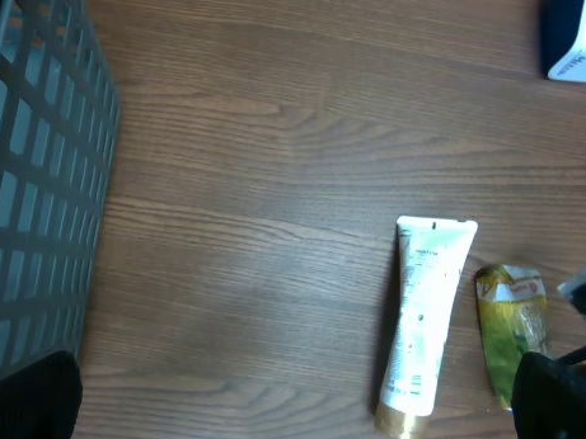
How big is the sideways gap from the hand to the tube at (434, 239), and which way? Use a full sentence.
The side-to-side move that centers the gripper on the tube at (434, 239) is 13.9 cm right.
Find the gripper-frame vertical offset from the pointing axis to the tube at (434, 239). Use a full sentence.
The up/down move of the end effector in its own frame that lines it up with the tube at (434, 239) is 11.2 cm down.
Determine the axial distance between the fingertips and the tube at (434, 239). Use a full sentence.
Ignoring sideways offset, the tube at (434, 239) is ahead of the fingertips along the gripper's pointing direction by 28.5 cm.
